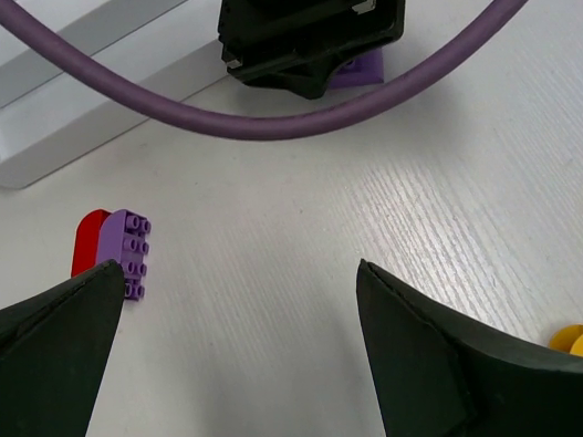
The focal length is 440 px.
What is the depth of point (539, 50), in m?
0.28
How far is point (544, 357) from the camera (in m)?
0.07
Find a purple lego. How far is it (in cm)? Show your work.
Pixel: (126, 228)
Edges: (98, 252), (143, 256)
Size in pixels = √((143 - 98)² + (256 - 252)²) = 45 px
True size ≈ 3.3 cm
Depth = focal length · true size / size in pixels = 440 · 3.3 / 45 = 32.3 cm
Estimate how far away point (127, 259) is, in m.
0.30
